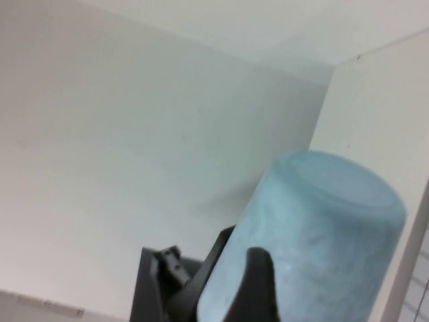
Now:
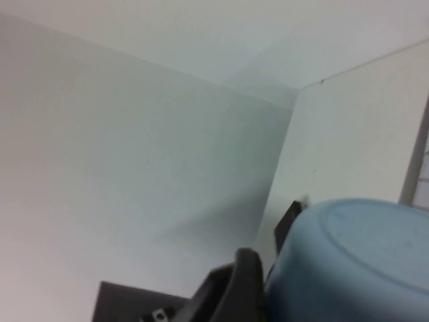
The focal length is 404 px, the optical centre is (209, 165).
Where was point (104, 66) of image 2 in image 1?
[146, 42]
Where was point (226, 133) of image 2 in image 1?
[261, 109]
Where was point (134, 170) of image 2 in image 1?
[172, 142]
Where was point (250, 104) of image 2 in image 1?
[285, 80]
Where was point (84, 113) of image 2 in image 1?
[127, 87]
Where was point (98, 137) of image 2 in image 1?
[140, 111]
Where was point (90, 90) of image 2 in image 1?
[133, 65]
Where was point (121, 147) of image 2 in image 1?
[161, 120]
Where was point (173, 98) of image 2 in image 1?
[211, 73]
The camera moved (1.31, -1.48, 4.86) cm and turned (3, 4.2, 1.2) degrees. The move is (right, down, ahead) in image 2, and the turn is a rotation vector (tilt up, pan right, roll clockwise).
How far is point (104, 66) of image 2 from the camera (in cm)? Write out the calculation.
In image 1: (146, 42)
Lens distortion: small
With the camera's turn undone = (146, 42) rotated by (-3, -4.2, -1.2) degrees = (114, 65)
Parallax in x = 114 - 104 = 10 px
Pixels from centre = 114 - 209 = -95 px
Depth = (focal length * move right - pixels from centre * move ahead) / parallax = (404 * 1.31 - (-95) * 4.86) / 10 = (529.24 - (-461.7)) / 10 = 990.94 / 10 = 99.1 cm
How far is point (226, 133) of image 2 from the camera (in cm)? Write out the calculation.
In image 1: (261, 109)
Lens distortion: small
With the camera's turn undone = (261, 109) rotated by (-3, -4.2, -1.2) degrees = (230, 130)
Parallax in x = 230 - 226 = 4 px, too small to triangulate
Depth: about 110.2 cm
